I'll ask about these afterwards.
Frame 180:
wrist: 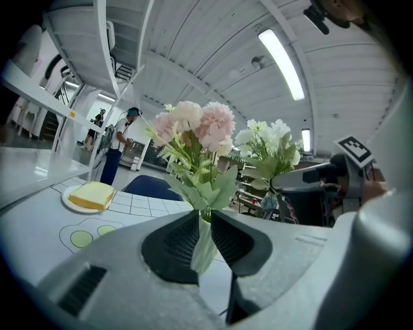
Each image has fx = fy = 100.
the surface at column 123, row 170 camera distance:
3.33 metres
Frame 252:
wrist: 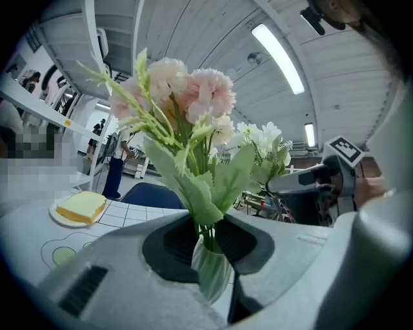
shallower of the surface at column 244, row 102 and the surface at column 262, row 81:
The surface at column 262, row 81
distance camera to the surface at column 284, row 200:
0.14 metres
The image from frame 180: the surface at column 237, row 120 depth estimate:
2.77 metres
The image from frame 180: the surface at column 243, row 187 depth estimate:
3.58 metres
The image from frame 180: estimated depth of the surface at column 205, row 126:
0.13 metres
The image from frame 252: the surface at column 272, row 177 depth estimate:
0.16 metres
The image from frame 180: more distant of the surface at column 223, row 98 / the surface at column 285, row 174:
The surface at column 223, row 98
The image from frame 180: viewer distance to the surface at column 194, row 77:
1.78 metres
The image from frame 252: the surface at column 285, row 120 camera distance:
2.17 metres
